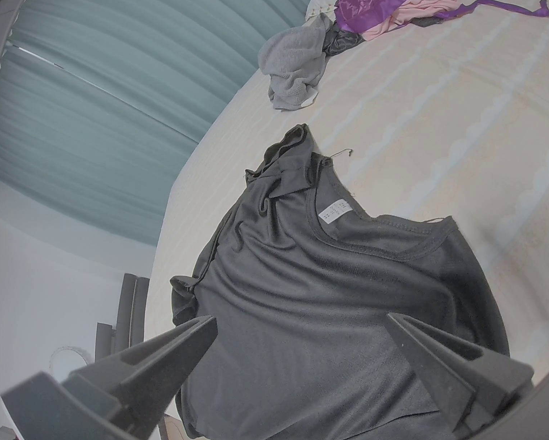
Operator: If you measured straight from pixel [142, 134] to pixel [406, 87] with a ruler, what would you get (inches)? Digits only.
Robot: 72.1
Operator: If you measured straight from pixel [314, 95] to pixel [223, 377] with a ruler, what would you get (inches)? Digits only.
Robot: 20.1
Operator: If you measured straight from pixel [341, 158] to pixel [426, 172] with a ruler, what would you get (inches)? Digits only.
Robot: 4.1
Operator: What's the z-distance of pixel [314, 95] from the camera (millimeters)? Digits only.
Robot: 321
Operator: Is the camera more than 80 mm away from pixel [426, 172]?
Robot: yes
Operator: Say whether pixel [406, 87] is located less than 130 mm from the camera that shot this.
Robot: no
